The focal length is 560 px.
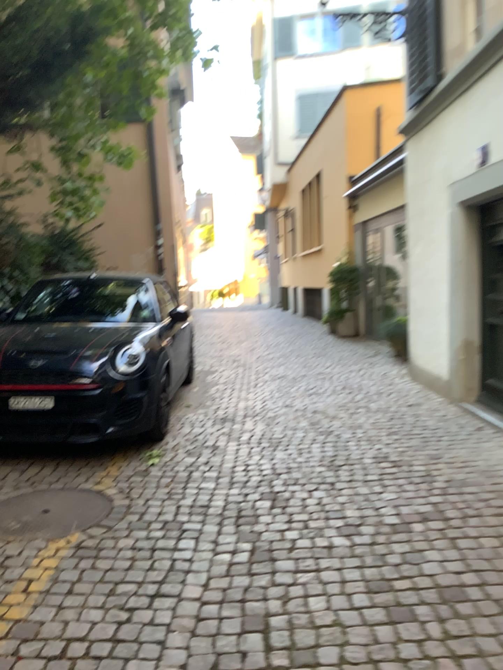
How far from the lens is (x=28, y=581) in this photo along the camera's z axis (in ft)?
7.94

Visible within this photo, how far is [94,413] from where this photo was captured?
4.10 m

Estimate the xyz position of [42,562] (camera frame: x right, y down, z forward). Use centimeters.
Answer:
(-97, 109, 257)

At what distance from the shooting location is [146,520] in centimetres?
301

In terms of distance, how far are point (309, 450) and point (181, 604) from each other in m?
1.99

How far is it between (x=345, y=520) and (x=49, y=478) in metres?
1.95

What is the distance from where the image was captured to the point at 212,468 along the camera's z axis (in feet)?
12.6

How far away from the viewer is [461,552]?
2516mm

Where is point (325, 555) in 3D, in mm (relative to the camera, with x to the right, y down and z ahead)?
(347, 1059, 2586)

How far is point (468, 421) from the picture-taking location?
4.57 metres

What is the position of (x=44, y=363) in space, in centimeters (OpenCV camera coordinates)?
(-156, 27, 421)

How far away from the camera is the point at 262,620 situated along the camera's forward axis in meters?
2.14

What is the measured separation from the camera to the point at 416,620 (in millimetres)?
2074

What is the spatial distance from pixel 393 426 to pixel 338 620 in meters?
2.59

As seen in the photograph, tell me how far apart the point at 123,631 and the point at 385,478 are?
1.89 m

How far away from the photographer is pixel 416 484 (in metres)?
3.33
